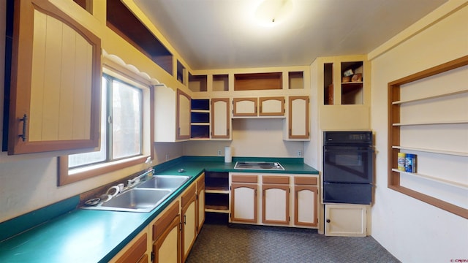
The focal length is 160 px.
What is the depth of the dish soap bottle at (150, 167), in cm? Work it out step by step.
Edges: (148, 156), (150, 178)
Real size ≈ 25.7 cm
Size in the image = √((150 − 148)² + (178 − 156)²) = 22 px
Depth = focal length × real size ÷ size in the image = 160 × 25.7 ÷ 22 = 186.9 cm
